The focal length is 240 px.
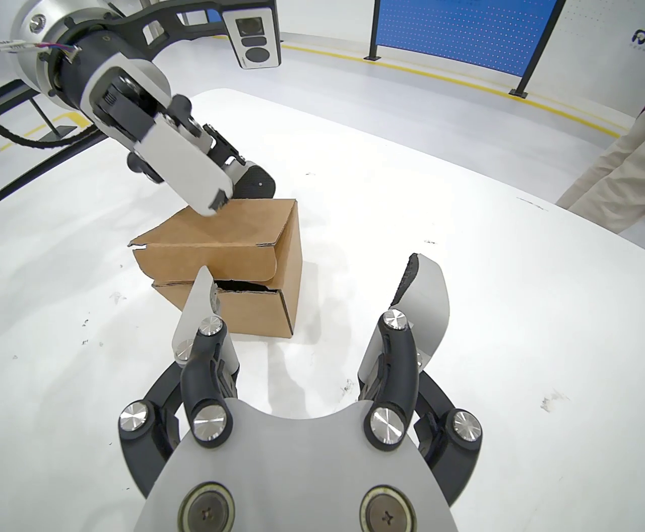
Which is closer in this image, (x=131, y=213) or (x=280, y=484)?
(x=280, y=484)

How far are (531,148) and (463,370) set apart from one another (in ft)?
6.332

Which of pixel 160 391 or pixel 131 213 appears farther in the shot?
pixel 131 213

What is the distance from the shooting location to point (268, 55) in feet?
0.583

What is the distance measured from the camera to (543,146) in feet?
4.572

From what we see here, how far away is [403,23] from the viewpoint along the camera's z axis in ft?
6.526

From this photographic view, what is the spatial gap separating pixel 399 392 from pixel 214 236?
0.108 metres

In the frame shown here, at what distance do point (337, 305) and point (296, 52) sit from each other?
336.9cm

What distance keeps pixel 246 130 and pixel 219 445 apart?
17.56 inches

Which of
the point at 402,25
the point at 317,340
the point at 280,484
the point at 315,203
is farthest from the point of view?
the point at 402,25

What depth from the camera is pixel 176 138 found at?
0.352 ft

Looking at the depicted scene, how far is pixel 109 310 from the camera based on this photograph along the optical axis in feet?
0.760

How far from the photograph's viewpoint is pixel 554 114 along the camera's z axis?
5.298 feet

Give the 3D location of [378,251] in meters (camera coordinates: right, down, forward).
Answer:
(0.072, -0.006, 0.247)

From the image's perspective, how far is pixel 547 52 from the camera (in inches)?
59.55

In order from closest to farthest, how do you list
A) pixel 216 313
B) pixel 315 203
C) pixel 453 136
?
1. pixel 216 313
2. pixel 315 203
3. pixel 453 136

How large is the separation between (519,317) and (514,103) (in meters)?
2.437

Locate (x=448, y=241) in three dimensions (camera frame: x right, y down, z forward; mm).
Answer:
(148, -17, 249)

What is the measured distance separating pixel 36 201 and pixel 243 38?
41.8 centimetres

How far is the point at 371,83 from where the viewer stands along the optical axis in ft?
6.615

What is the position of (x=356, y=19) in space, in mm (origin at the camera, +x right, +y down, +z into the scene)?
(481, -2339, 2216)

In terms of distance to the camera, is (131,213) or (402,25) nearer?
(131,213)

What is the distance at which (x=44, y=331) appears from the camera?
0.223 metres
